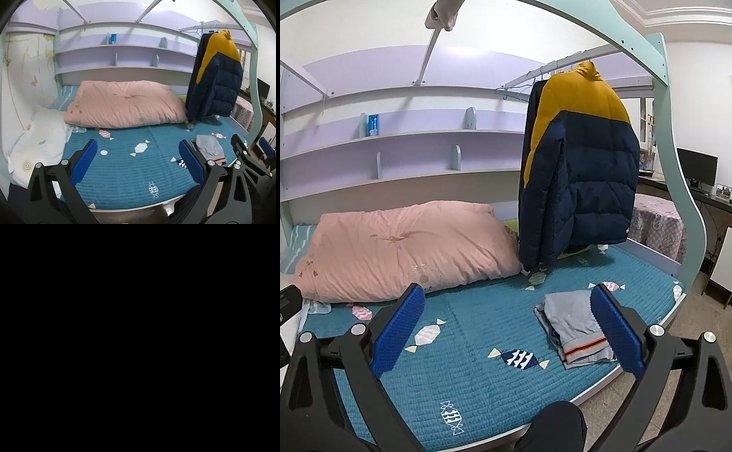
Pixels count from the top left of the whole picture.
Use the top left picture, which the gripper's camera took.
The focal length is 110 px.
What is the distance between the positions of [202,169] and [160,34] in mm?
1054

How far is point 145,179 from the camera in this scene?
354mm

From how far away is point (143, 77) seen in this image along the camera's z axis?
38.03 inches

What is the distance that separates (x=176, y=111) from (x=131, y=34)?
28.49 inches

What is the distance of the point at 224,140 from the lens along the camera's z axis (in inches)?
20.75

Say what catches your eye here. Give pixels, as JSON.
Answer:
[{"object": "pillow", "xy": [38, 141]}]

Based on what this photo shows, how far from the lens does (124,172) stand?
1.230 ft

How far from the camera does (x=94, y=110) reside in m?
0.531

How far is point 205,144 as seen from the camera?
1.513ft

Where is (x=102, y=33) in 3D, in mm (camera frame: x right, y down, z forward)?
(-290, -644, 670)

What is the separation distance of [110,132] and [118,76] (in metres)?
0.539

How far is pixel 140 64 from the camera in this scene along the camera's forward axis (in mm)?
873

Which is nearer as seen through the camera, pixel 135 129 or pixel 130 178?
pixel 130 178

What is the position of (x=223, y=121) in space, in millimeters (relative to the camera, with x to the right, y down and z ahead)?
(755, 85, 711)

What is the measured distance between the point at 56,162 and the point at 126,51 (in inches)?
35.51

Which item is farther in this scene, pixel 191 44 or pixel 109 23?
pixel 191 44

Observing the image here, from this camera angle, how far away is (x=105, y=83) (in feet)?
2.302

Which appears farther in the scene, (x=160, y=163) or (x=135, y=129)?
(x=135, y=129)
